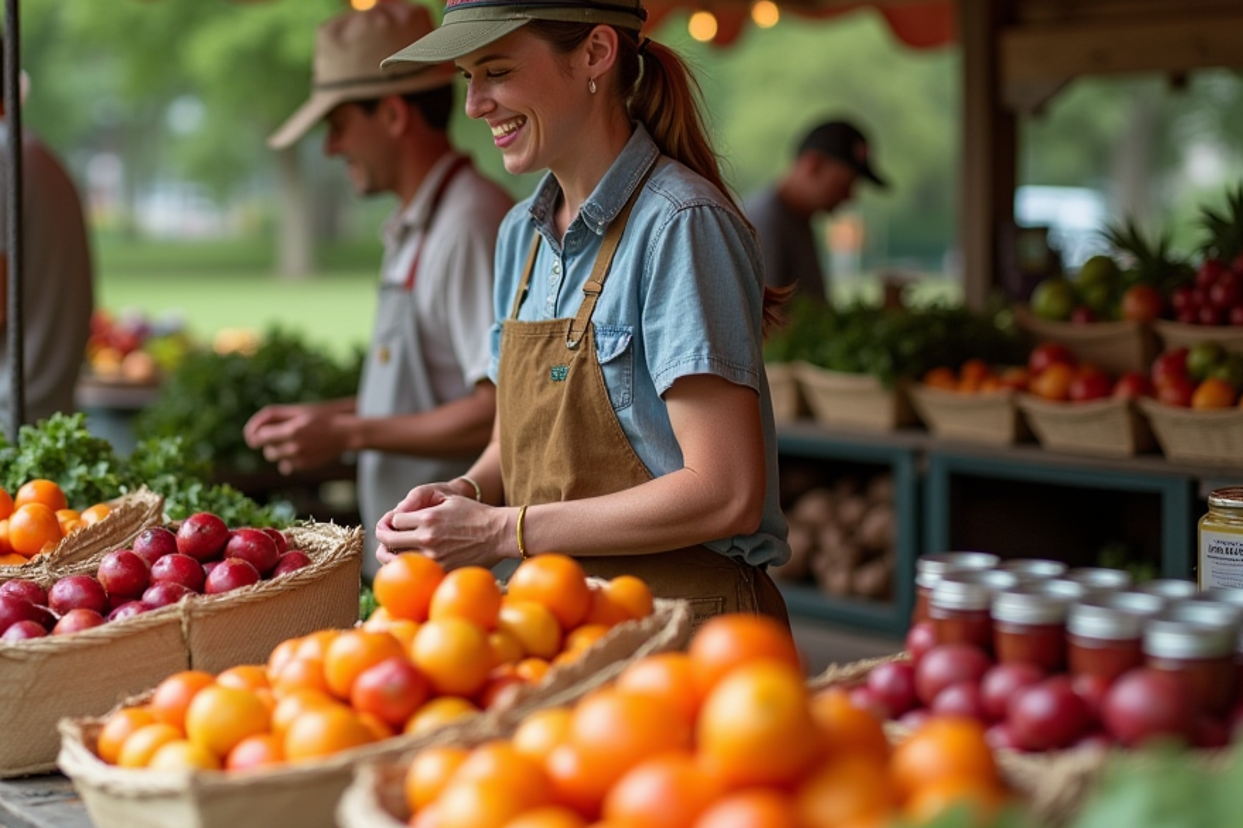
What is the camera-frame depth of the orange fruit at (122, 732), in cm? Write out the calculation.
Edge pixels: (146, 706), (98, 756)
Real size across the view ≈ 7.3 cm
Size in the image = sqrt((146 - 98)^2 + (756 - 706)^2) = 69 px
Focal length ≈ 1670 px
Distance = focal length * real size / size in the image = 1670 * 7.3 / 69 = 176.7 cm
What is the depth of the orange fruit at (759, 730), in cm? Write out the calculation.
Edge pixels: (759, 659), (759, 784)
Real size across the view ≈ 9.5 cm
Size in the image = 784 - 659 = 125 px
Distance = focal length * real size / size in the image = 1670 * 9.5 / 125 = 126.9 cm
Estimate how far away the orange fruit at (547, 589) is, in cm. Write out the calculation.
Edge pixels: (515, 569), (589, 609)
Real size across the view ≈ 9.3 cm
Size in the image = sqrt((589 - 515)^2 + (609 - 569)^2) = 84 px
Distance = focal length * real size / size in the image = 1670 * 9.3 / 84 = 184.9 cm
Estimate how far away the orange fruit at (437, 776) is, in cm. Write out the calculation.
Edge pixels: (461, 747), (411, 814)
Real size across the view ≈ 7.5 cm
Size in the image = sqrt((461 - 411)^2 + (814 - 747)^2) = 84 px
Distance = focal length * real size / size in the image = 1670 * 7.5 / 84 = 149.1 cm
